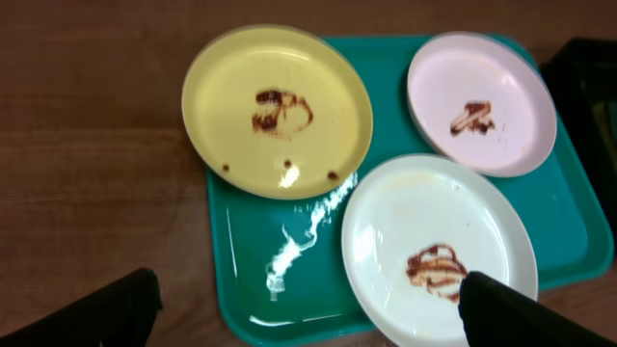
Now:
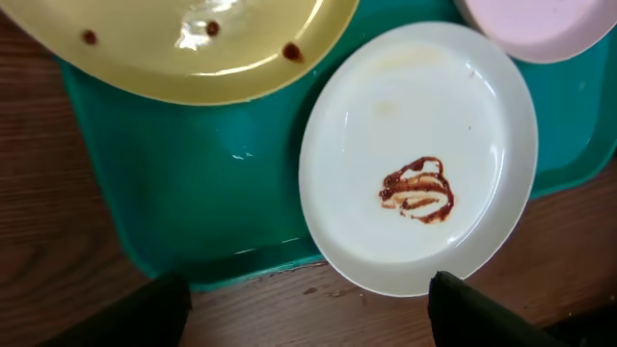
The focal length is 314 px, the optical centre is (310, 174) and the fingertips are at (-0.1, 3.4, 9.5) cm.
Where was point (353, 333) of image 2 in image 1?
out of view
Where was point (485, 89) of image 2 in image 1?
[470, 196]
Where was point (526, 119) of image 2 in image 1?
[509, 213]
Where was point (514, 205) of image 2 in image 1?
[528, 282]
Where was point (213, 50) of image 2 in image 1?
[287, 174]
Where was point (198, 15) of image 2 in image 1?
[280, 157]
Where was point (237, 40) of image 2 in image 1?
[301, 170]
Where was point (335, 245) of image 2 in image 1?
[377, 314]
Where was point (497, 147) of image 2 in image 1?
[497, 238]
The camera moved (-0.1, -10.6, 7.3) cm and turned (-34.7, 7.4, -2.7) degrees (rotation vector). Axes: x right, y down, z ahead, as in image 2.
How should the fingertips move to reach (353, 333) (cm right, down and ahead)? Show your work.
Match in image 1: out of view, so can't triangulate
Depth by eye ≈ 27.2 cm
Right of the camera = (x - centre x) × depth / focal length = (353 - 310) × 27.2 / 314 = 3.7 cm
Down from the camera = (y - centre y) × depth / focal length = (333 - 174) × 27.2 / 314 = 13.8 cm
Offset = (right, down, depth) - fingertips = (3.7, 13.8, 27.2) - (-0.1, 3.4, 9.5) = (3.8, 10.4, 17.7) cm
Between the fingers? no
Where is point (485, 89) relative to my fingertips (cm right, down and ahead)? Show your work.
Match in image 1: (470, 196)
Lens distortion: small
With the camera's turn undone = (470, 196) rotated by (34.7, -7.4, 2.7) degrees = (443, 1)
Shift in y = 1 - 89 = -88 px
Pixels from centre = 1 - 174 = -173 px
Depth = (focal length × move down - pixels from centre × move ahead) / shift = (314 × (-10.6) - (-173) × 7.3) / (-88) = (-3328.4 - (-1262.9)) / (-88) = -2065.5 / (-88) = 23.5 cm
Right of the camera = (x - centre x) × depth / focal length = (485 - 310) × 23.5 / 314 = 13.1 cm
Down from the camera = (y - centre y) × depth / focal length = (89 - 174) × 23.5 / 314 = -6.4 cm
Offset = (right, down, depth) - fingertips = (13.1, -6.4, 23.5) - (-0.1, 3.4, 9.5) = (13.2, -9.8, 14.0) cm
Between the fingers? no
